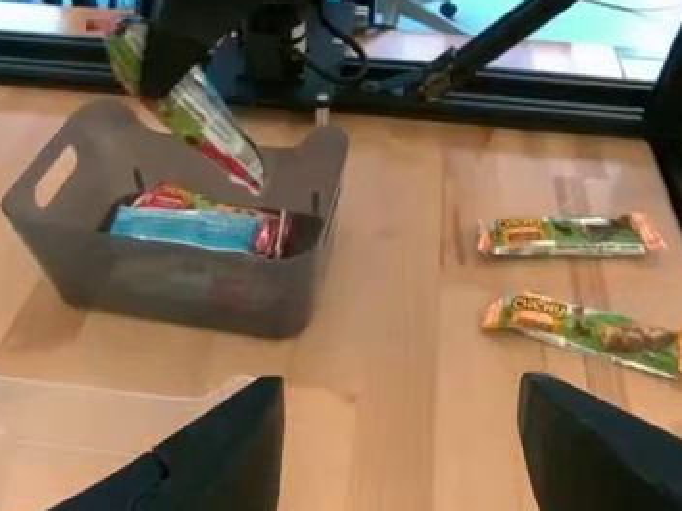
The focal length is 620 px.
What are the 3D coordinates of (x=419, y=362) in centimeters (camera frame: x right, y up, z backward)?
(5.1, -7.0, -40.1)

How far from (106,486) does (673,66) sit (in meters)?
0.61

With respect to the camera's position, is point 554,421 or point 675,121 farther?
point 675,121

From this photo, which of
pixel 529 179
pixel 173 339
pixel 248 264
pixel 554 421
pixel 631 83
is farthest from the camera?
pixel 631 83

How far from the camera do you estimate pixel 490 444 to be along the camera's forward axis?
1.182 feet

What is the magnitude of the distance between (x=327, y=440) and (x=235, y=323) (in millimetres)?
101

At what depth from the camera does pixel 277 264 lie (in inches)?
14.14

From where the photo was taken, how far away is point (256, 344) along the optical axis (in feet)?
1.34

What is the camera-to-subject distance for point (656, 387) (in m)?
0.39

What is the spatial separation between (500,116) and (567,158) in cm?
7.6

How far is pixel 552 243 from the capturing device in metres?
0.47

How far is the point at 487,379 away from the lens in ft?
1.29

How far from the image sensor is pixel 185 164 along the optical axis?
485 mm

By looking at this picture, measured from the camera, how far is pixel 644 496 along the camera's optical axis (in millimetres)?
68

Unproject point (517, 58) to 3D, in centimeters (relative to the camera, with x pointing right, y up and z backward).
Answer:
(18.6, 20.7, -67.3)

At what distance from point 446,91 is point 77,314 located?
15.37 inches

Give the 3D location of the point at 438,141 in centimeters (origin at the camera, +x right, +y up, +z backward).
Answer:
(9.0, 10.5, -58.5)

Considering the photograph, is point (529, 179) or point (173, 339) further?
point (529, 179)

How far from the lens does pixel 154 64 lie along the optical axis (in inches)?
12.00

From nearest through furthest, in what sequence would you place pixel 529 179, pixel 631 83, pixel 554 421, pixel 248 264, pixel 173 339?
pixel 554 421 → pixel 248 264 → pixel 173 339 → pixel 529 179 → pixel 631 83

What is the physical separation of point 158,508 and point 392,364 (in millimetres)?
348

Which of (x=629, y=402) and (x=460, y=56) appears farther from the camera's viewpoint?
(x=460, y=56)

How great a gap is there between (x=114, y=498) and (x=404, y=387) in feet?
1.10
